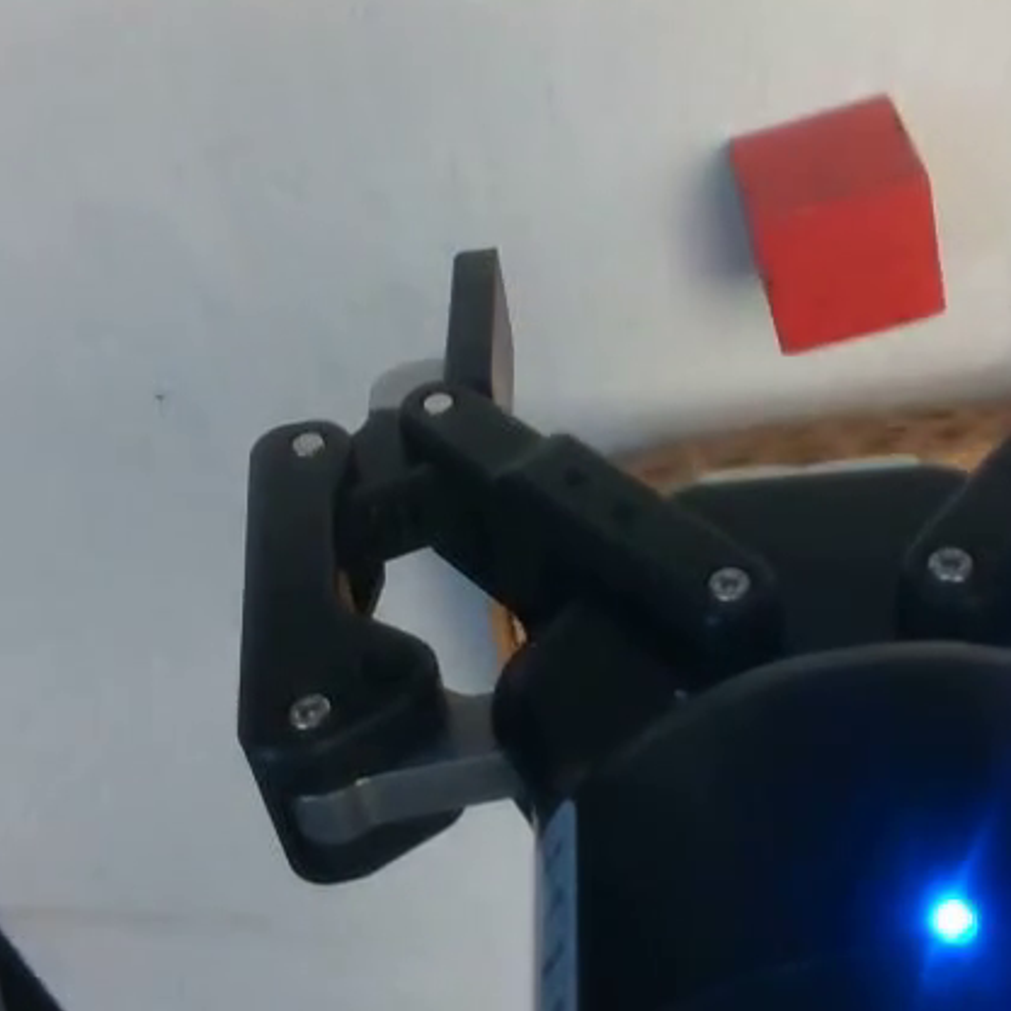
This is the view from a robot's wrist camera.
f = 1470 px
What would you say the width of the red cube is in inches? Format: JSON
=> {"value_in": 1.9}
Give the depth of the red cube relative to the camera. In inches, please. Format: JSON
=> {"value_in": 16.4}
